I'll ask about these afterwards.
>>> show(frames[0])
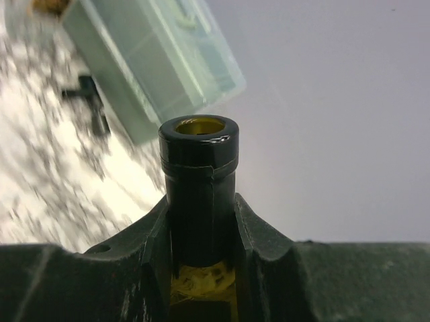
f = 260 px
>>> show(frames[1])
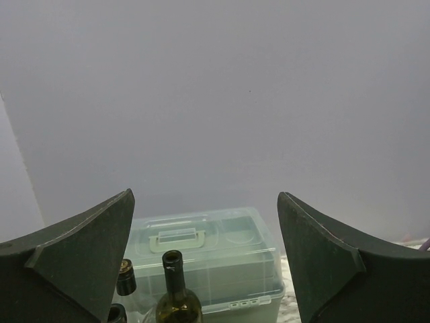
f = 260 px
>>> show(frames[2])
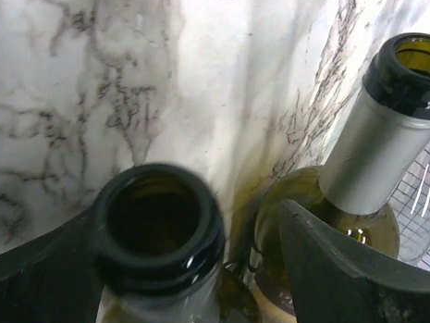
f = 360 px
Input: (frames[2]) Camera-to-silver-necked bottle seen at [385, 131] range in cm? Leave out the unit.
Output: 11.8
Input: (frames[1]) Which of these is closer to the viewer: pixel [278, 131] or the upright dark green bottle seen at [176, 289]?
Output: upright dark green bottle seen at [176, 289]
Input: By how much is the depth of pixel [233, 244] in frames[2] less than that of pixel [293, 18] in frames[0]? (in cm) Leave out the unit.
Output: 27.4
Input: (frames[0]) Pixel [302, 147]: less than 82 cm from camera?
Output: yes
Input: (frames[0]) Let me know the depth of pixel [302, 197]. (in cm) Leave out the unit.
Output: 67.9
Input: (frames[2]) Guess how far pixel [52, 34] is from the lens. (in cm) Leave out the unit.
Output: 9.5
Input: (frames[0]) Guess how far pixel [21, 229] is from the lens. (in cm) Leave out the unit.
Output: 37.0
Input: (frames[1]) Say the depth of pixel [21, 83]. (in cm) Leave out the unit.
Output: 58.3
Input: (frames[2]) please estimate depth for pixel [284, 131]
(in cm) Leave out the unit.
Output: 20.7
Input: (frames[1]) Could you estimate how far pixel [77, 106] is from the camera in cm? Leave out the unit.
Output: 61.4
